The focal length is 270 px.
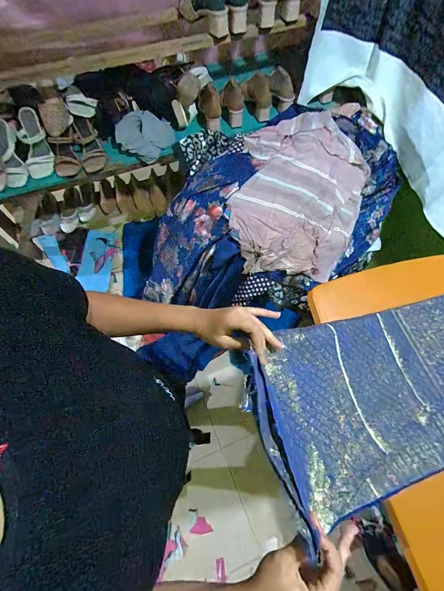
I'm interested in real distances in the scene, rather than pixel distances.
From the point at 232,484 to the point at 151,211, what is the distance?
4.629ft

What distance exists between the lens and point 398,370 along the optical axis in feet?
1.863

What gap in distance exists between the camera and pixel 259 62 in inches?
47.73

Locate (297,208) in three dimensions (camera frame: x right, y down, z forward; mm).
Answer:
(226, -260, 803)

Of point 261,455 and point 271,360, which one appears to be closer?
point 271,360

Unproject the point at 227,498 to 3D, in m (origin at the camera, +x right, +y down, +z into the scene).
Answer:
(0.023, 0.848, 1.125)

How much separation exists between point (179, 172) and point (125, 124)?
0.481 meters

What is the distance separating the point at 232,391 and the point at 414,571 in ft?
2.878

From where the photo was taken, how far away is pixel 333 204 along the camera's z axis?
818 millimetres

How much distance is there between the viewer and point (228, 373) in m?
1.303

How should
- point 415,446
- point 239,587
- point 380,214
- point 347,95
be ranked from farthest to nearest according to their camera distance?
point 347,95
point 380,214
point 415,446
point 239,587

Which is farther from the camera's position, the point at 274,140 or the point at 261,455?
the point at 261,455

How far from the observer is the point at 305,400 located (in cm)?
41.9

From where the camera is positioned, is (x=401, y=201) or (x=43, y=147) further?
(x=401, y=201)

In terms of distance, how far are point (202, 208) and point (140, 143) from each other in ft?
1.251

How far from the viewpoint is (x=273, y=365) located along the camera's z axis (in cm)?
40.1

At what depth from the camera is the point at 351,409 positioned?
471 millimetres

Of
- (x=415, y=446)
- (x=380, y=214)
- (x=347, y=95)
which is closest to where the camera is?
(x=415, y=446)

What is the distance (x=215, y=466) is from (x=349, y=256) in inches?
40.85

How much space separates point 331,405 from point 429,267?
21.13 inches

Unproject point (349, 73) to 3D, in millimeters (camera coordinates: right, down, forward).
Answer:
(488, -854, 1035)

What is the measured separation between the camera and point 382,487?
1.317ft

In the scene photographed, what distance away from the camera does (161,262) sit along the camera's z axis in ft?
3.513
